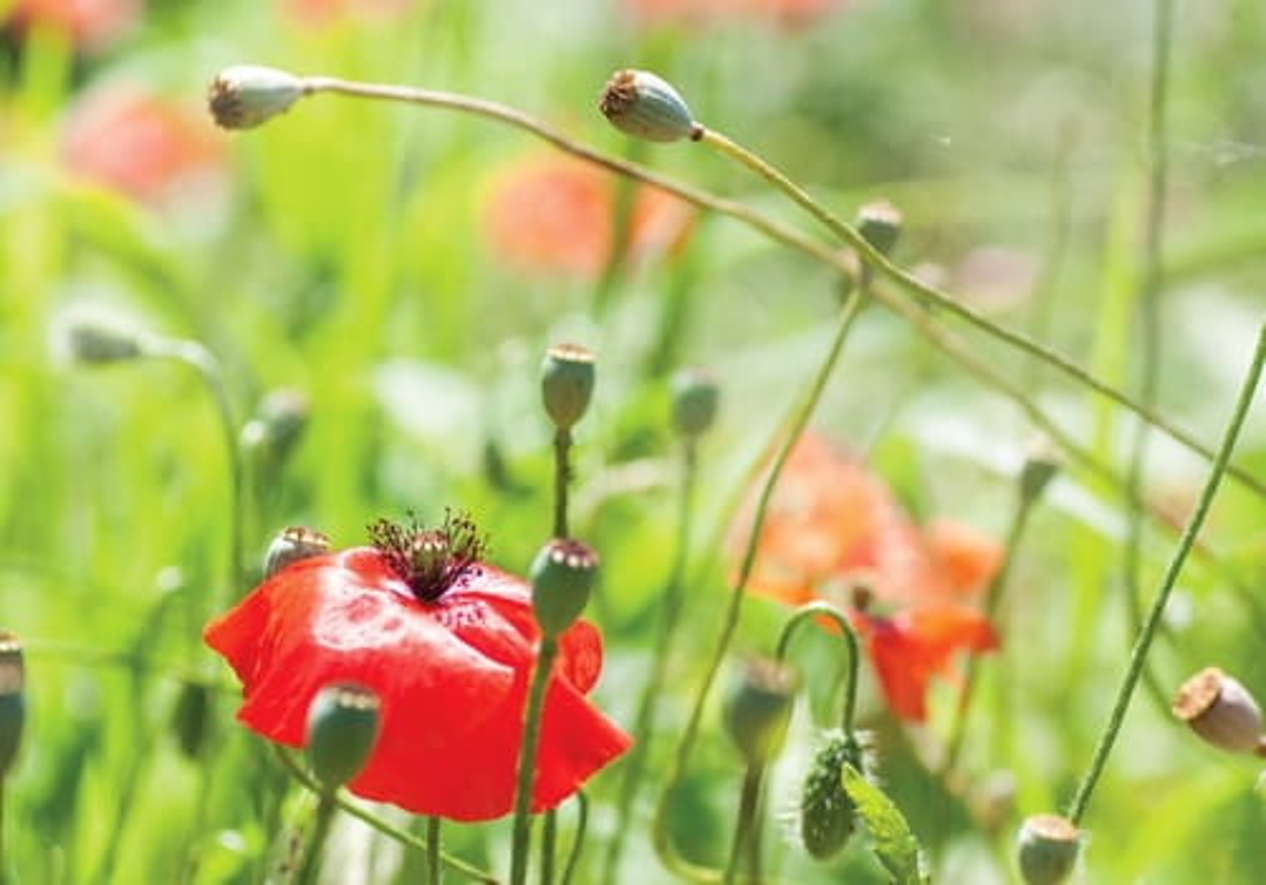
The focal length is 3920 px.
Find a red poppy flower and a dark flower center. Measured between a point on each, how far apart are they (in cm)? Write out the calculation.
Red poppy flower: pixel (423, 668), depth ≈ 57.3 cm
Dark flower center: pixel (430, 552), depth ≈ 61.1 cm
Difference in the image plane ≈ 1.6 cm
Depth difference = 61.1 - 57.3 = 3.8 cm
Straight-line distance = √(difference in the image plane² + depth difference²) = √(1.6² + 3.8²) = 4.1 cm
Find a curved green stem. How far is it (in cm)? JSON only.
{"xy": [847, 643], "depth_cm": 62.6}
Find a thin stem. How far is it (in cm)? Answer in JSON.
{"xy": [994, 620], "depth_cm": 79.9}
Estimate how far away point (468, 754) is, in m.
0.571
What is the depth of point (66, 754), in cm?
85.9
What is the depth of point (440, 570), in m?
0.611
